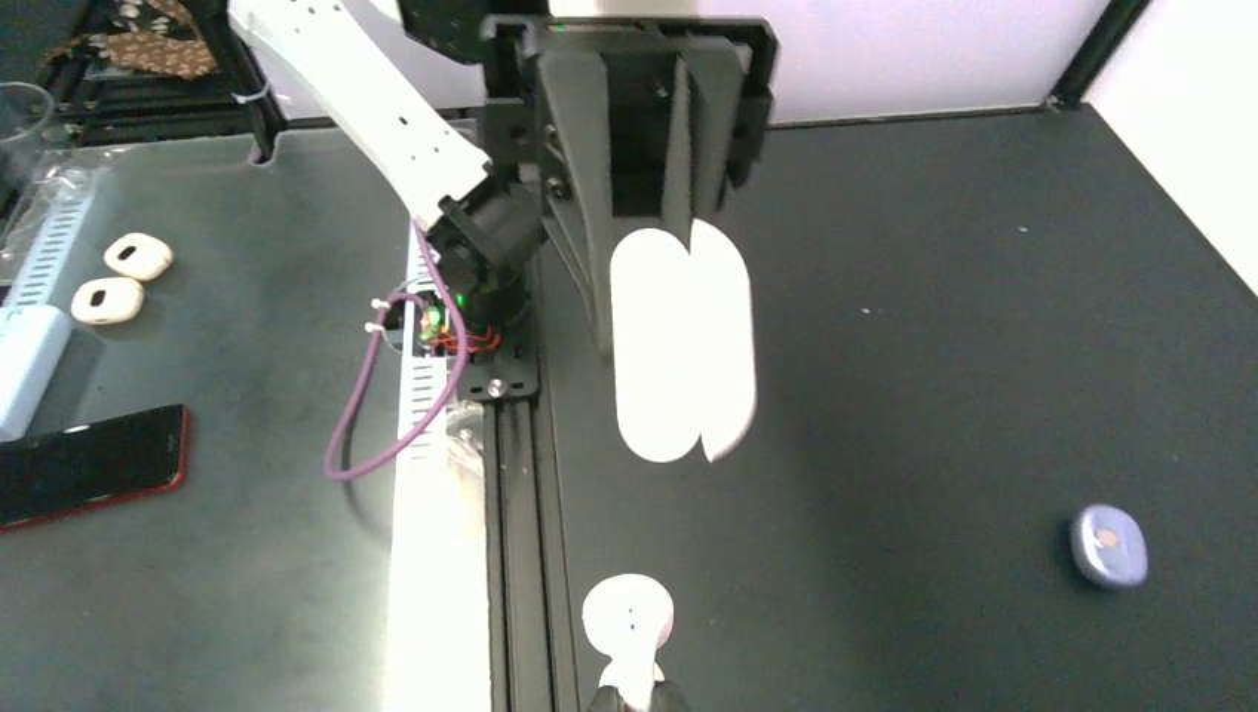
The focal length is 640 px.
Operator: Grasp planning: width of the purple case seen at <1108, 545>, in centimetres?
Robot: I'd say 5.3 centimetres.
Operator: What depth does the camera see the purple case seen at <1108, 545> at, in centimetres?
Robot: The purple case seen at <1108, 545> sits about 47.1 centimetres away.
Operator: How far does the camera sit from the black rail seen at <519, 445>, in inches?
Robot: It's 20.7 inches away.
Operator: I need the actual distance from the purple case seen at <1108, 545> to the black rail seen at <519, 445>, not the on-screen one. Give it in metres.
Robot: approx 0.452 metres
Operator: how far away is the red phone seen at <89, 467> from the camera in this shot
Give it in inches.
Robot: Looks like 19.6 inches.
